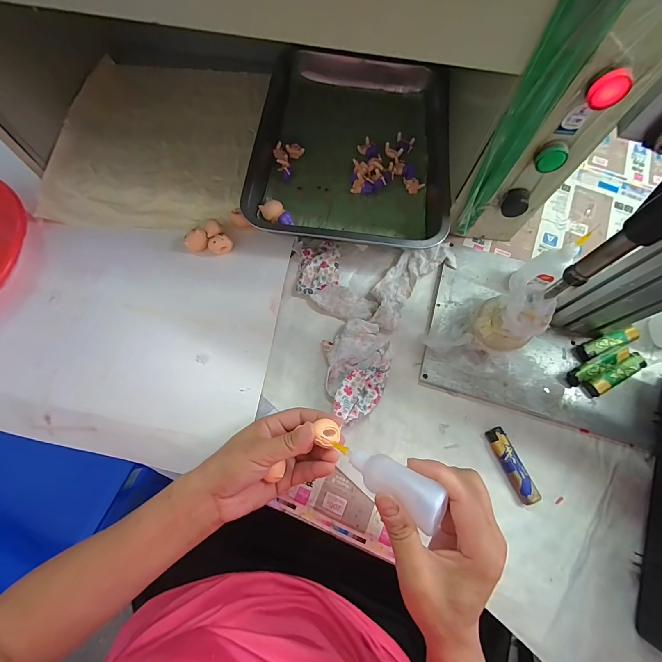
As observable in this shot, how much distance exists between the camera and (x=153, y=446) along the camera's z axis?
1.165 ft

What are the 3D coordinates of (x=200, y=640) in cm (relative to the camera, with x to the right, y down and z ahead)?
(-10.9, 25.8, 26.7)

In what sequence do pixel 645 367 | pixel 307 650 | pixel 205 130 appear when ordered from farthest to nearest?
pixel 205 130, pixel 645 367, pixel 307 650

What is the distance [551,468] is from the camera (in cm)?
36.1

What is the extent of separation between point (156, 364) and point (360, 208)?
1.101 feet

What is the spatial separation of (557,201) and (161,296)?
23.04 inches

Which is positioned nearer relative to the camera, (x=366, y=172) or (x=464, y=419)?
(x=464, y=419)

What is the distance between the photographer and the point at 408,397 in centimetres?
38.3

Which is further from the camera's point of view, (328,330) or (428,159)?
(428,159)

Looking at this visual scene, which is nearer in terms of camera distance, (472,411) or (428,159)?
(472,411)

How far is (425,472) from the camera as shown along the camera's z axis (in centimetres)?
23.3

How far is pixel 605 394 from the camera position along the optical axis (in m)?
0.382

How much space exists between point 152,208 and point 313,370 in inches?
12.44

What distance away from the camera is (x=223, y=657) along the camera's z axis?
0.258 metres

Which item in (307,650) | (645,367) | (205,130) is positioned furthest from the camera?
(205,130)

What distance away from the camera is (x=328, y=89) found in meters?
0.531

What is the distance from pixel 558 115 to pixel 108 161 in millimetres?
546

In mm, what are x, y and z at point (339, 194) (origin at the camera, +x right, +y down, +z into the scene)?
(12, -196, 461)

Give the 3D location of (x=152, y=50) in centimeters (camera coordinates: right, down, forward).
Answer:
(-27.4, -43.1, 49.3)

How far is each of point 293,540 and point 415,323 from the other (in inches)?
16.02

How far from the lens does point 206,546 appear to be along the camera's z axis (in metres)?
0.490

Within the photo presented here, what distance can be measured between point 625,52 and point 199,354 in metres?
0.466

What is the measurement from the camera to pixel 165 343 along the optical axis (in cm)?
38.6
